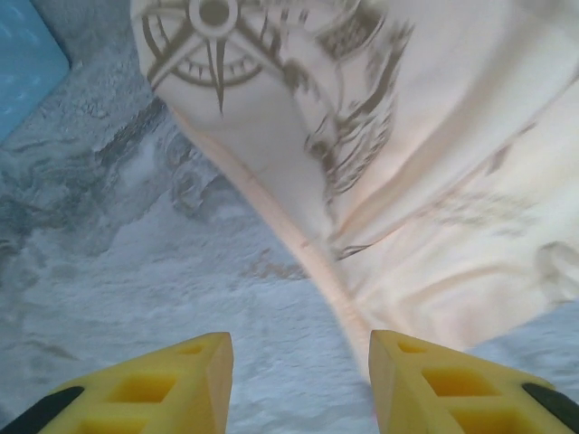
To grasp the blue basket near 33,61, the jaws have to slide left.
To point right at the cloth near 399,135, I need to shift 0.049 m to the right and 0.034 m up.
Ignoring sideways offset, the cloth near 399,135 is ahead of the fingertips along the tool axis by 0.104 m.
The gripper's remaining advance to be level with the blue basket near 33,61 is 0.135 m.
